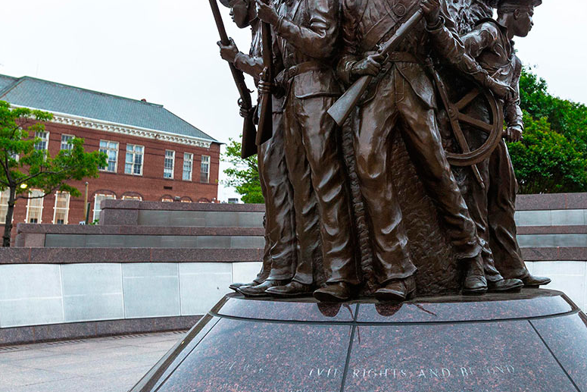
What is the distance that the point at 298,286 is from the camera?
18.0 feet

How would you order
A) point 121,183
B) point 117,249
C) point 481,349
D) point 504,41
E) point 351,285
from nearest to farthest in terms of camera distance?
point 481,349
point 351,285
point 504,41
point 117,249
point 121,183

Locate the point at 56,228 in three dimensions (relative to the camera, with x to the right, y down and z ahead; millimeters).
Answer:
(-4845, 614, 15062)

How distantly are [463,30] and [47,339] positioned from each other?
25.7 ft

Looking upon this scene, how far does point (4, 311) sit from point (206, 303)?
3.28 m

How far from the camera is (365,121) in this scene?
17.1 ft

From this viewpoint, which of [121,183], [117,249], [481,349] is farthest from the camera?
[121,183]

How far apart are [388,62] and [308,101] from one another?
2.36ft

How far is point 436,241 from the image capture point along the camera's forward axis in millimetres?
5591

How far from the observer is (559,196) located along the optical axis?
59.1 feet

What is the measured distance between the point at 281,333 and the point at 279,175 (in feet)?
5.95

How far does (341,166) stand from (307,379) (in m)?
1.77

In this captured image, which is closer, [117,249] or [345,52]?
[345,52]

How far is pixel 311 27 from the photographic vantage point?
209 inches

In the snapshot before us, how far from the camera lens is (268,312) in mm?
4857

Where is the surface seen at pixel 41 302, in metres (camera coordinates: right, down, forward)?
(-3.68, 1.53, 10.93)

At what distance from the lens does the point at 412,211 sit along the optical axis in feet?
18.3

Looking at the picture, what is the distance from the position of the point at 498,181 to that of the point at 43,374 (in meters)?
5.27

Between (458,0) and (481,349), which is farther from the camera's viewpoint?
(458,0)

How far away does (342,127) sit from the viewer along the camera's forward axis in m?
5.35

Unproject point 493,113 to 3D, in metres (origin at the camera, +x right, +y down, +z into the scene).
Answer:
(1.80, -0.74, 5.79)

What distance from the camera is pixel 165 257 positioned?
12.5 m

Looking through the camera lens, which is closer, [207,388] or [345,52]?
[207,388]
